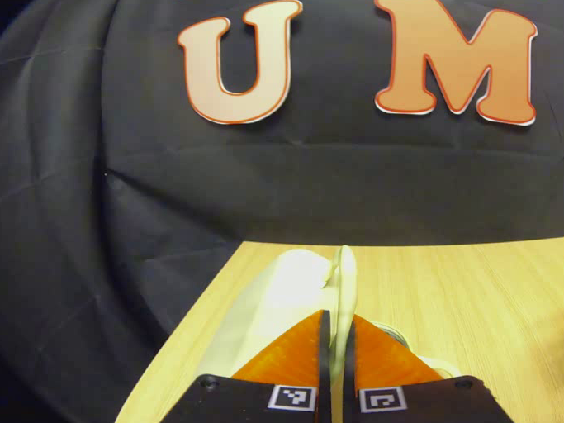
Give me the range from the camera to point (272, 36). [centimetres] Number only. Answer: 44.8
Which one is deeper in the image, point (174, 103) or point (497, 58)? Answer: point (174, 103)
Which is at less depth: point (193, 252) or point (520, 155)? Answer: point (520, 155)
